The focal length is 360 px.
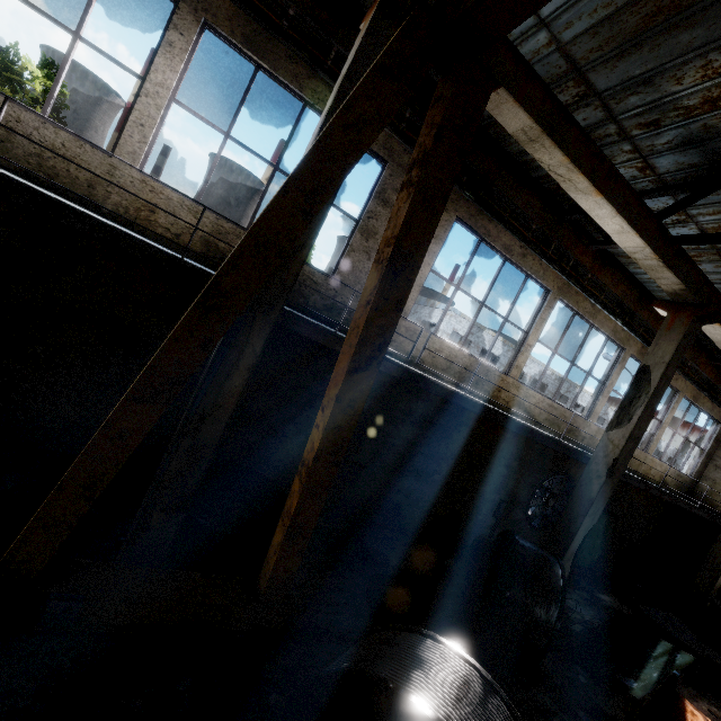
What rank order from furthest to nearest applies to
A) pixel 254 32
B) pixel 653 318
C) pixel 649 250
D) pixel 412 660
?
pixel 653 318 → pixel 649 250 → pixel 254 32 → pixel 412 660

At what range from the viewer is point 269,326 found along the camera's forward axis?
4195 mm

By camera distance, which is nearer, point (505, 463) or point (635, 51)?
point (635, 51)

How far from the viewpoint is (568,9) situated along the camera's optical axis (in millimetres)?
5070

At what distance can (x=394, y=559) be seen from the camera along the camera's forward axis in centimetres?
815

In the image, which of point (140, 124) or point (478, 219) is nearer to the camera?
point (140, 124)

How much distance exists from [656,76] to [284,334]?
7298mm

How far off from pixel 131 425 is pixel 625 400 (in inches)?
358

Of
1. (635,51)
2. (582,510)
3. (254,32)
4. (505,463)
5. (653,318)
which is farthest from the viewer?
(653,318)

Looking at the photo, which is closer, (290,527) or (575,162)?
(290,527)

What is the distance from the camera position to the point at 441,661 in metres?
2.96

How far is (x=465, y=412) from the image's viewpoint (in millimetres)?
9719

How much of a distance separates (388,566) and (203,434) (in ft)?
18.4

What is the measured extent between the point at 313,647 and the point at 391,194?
7.97 m

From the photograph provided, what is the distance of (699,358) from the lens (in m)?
13.4

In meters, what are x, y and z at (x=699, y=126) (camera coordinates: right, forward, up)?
(5.45, 5.80, 3.76)

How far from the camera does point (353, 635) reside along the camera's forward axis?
5.36 metres

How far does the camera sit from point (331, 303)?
760 cm

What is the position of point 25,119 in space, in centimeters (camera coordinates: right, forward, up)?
(-486, 522, 348)

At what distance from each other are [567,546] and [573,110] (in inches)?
338

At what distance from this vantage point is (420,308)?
1613 inches

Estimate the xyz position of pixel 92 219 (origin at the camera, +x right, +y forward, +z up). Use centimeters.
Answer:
(-283, 381, 149)

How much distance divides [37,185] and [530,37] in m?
7.92
